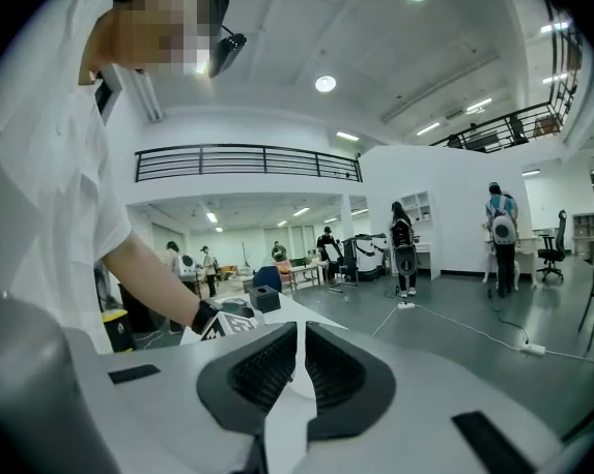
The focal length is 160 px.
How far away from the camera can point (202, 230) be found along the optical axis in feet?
18.949

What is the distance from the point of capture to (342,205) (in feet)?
13.933

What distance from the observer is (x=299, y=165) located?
3983 mm

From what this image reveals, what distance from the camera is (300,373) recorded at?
1.185 feet

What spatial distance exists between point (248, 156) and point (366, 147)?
17.697 feet

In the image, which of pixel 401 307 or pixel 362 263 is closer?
pixel 401 307

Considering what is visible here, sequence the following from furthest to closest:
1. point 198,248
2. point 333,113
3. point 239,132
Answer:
1. point 198,248
2. point 333,113
3. point 239,132

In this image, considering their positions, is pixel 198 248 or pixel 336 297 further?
pixel 198 248

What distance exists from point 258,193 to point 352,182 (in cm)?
278.8

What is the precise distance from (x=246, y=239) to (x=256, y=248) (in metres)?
0.574

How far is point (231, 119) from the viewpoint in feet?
11.288

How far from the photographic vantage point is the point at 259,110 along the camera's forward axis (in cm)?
358.9

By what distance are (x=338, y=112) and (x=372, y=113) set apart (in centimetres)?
183.7

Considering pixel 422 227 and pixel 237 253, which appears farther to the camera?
pixel 237 253

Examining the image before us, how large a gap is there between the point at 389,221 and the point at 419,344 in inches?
126.50

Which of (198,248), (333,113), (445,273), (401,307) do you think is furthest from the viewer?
(198,248)

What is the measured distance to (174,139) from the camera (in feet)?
9.430

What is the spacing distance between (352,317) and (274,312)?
1.661 m

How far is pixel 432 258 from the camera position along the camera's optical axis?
2.578 m

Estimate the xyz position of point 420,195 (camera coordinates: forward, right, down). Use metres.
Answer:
(2.939, 2.765, -0.977)

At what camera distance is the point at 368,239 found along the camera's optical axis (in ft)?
11.397

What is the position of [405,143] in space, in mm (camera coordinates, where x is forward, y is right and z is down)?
(6161, 5291, -4674)

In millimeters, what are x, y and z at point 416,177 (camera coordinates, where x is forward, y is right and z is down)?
(3043, 2782, -1432)
